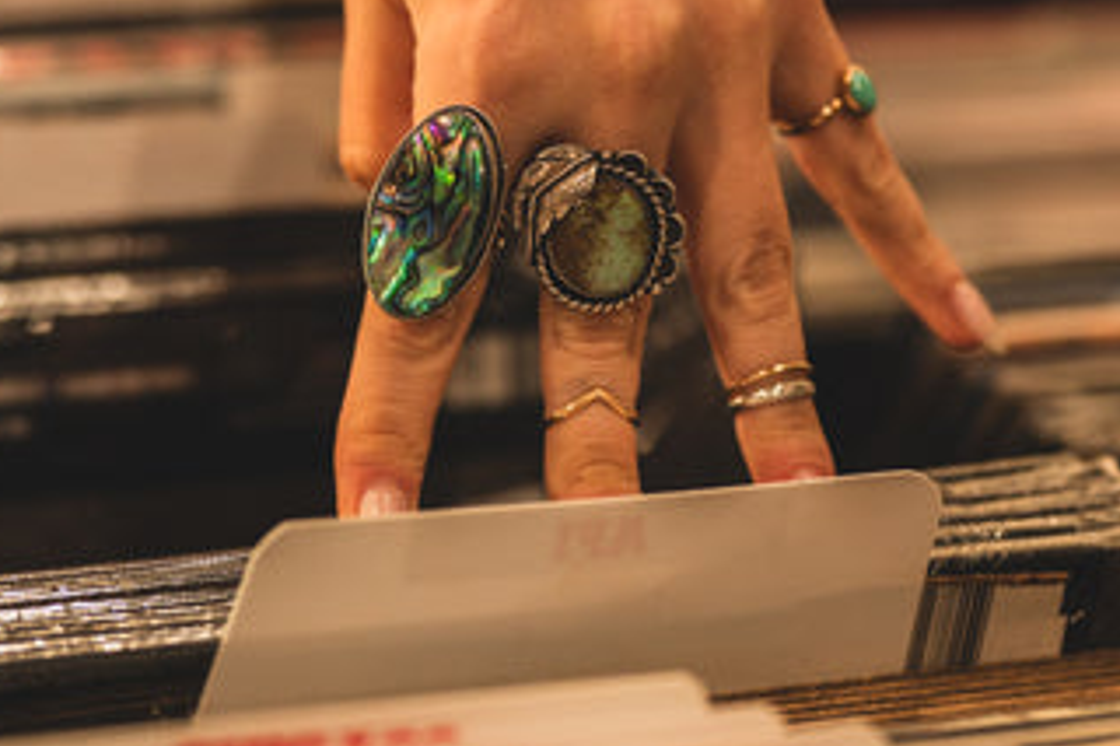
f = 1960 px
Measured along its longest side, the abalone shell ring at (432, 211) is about four centimetres.
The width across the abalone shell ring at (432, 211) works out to two centimetres.
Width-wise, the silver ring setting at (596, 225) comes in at three centimetres.
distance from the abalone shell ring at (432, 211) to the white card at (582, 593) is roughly seven centimetres
